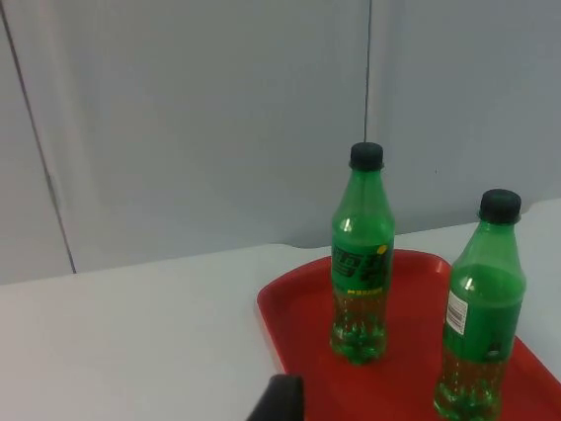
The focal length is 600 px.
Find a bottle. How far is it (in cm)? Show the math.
Location: (488, 282)
Opposite edges: (447, 306), (517, 315)
Size in the image = √((517 - 447)² + (315 - 306)²) = 71 px
True size ≈ 5.6 cm
Depth = focal length · true size / size in the image = 600 · 5.6 / 71 = 47.3 cm
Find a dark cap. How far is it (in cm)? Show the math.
Location: (499, 203)
Opposite edges: (481, 204), (519, 209)
Size in the image = √((519 - 481)² + (209 - 204)²) = 38 px
True size ≈ 2.8 cm
Depth = focal length · true size / size in the image = 600 · 2.8 / 38 = 44.2 cm
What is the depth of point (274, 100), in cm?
73.5
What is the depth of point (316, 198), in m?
0.83
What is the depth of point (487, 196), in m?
0.46
